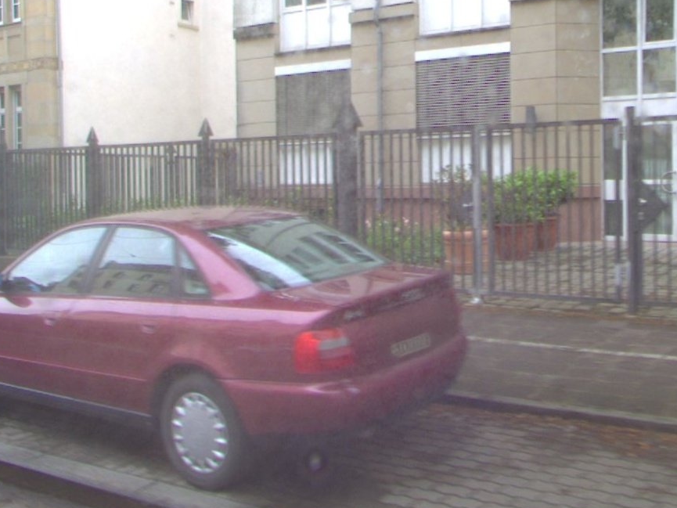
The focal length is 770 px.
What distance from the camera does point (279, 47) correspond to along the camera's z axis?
702 inches

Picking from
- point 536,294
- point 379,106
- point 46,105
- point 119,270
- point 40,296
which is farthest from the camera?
point 46,105

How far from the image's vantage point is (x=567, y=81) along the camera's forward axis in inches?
543

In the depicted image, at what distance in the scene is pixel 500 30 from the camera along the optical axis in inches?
567

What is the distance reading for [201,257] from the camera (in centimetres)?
444

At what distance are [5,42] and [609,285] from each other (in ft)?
68.4

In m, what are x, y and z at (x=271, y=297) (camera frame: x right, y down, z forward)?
(-0.34, 0.21, 4.13)

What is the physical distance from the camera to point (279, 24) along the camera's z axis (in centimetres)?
1778

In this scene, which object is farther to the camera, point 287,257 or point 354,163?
point 354,163

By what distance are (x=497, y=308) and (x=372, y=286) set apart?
174 inches

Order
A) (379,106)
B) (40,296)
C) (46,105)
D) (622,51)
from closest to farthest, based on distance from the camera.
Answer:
(40,296), (622,51), (379,106), (46,105)

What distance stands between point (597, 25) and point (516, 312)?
794cm

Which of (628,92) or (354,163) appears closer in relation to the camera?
(354,163)

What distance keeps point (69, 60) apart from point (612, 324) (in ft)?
66.4

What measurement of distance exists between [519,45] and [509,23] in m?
0.58

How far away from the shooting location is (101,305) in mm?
4741

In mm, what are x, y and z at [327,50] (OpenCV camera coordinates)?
(-215, -4333, 16876)

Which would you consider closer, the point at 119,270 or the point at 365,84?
the point at 119,270

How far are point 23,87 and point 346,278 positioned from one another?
22.2 m

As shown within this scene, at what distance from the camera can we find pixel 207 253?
14.6 feet

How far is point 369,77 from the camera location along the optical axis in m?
16.3

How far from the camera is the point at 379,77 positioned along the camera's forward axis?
629 inches

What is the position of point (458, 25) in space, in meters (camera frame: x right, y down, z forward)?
(2.44, -4.46, 15.15)
